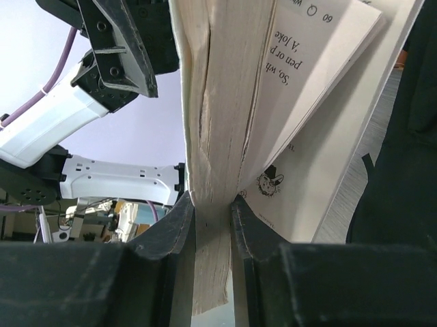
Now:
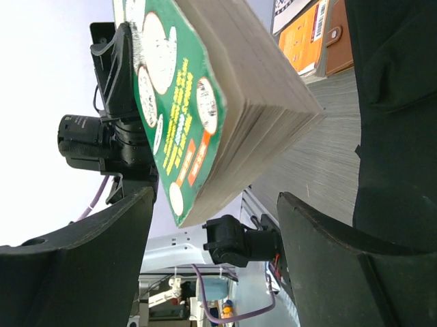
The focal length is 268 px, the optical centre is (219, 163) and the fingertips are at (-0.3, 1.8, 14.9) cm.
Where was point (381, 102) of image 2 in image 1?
[423, 133]
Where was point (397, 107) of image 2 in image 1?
[431, 143]
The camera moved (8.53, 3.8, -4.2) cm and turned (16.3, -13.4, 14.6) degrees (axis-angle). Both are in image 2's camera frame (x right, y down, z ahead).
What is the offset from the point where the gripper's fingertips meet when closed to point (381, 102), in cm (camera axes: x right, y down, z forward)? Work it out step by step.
In image 1: (423, 133)
Lens distortion: small
With the camera's turn undone = (423, 133) rotated by (-16.3, 13.4, -14.6) degrees = (530, 140)
Shift in x = 530 − 381 = 149 px
Pixels from centre = 530 − 219 = 311 px
Depth = (focal length × move right − pixels from centre × move ahead) / shift = (268 × 8.53 − 311 × (-4.2)) / 149 = (2286.04 − (-1306.2)) / 149 = 3592.24 / 149 = 24.1 cm
Right of the camera ≈ 14.7 cm
Down from the camera ≈ -5.6 cm
Offset = (right, down, depth) − fingertips = (14.7, -5.6, 24.1) − (-0.3, 1.8, 14.9) = (15.0, -7.4, 9.2) cm
Is that point where the fingertips would close? no
